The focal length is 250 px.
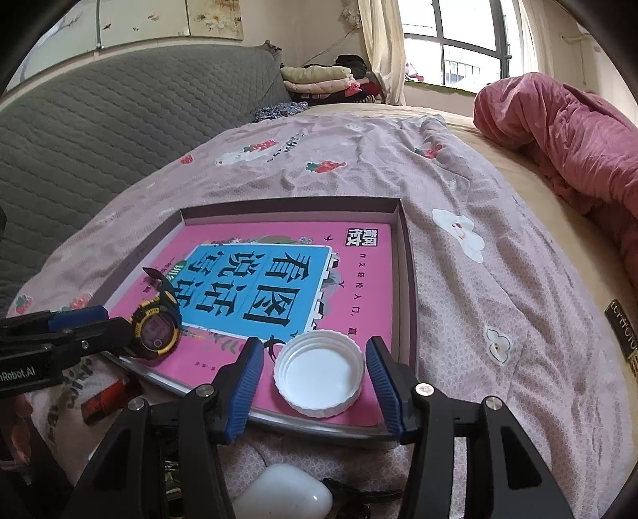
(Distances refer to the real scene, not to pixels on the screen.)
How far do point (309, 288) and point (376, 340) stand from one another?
101 mm

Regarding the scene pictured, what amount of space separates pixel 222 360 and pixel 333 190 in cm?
28.1

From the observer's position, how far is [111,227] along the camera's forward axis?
373 millimetres

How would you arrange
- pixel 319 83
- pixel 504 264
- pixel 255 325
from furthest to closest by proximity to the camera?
pixel 319 83, pixel 504 264, pixel 255 325

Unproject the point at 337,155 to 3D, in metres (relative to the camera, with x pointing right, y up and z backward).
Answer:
(0.042, 0.255, -0.455)

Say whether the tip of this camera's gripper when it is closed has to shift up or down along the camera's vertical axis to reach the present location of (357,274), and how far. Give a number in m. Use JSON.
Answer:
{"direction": "up", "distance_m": 0.040}

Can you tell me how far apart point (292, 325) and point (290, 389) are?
0.058 m

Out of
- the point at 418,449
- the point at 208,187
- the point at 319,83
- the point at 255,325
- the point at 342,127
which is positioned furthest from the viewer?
the point at 319,83

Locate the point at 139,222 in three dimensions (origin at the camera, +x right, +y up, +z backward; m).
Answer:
(-0.332, 0.106, -0.361)

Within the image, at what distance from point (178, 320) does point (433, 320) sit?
0.624 feet

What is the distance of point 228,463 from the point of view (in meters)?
0.114

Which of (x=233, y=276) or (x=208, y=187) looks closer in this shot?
(x=233, y=276)

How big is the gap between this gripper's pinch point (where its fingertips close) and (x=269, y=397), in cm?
4.6

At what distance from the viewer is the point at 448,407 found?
62 mm

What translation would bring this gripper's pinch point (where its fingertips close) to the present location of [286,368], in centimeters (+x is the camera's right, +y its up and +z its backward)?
(-1.8, -1.4, -0.3)

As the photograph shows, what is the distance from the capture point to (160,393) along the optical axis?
0.148m

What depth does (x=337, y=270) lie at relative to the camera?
0.701 ft

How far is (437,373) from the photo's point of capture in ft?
0.416

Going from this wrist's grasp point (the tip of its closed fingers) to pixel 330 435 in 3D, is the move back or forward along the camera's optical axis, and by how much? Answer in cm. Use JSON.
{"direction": "back", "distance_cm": 4.0}

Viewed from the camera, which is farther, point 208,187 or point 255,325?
point 208,187

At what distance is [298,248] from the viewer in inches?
9.62

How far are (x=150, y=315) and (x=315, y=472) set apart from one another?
0.489ft

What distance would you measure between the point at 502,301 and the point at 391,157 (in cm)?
37.1

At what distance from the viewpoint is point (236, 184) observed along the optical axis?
41.1cm

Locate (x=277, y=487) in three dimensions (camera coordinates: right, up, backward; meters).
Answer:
(-0.020, -0.106, -0.090)

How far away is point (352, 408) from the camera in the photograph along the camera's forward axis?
11.8 cm

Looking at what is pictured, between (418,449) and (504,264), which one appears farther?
(504,264)
